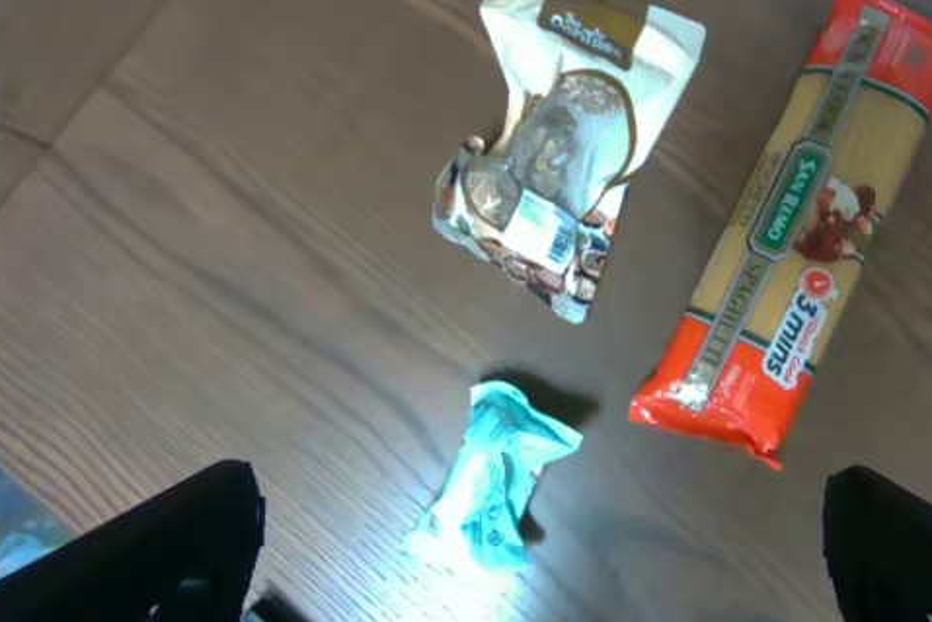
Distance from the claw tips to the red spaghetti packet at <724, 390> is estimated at 0.310 meters.
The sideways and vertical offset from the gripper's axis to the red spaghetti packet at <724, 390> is 0.111 meters to the right and 0.159 meters down.
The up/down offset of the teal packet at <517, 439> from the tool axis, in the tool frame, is 0.180 meters down.
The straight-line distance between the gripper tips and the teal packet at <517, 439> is 0.286 meters.
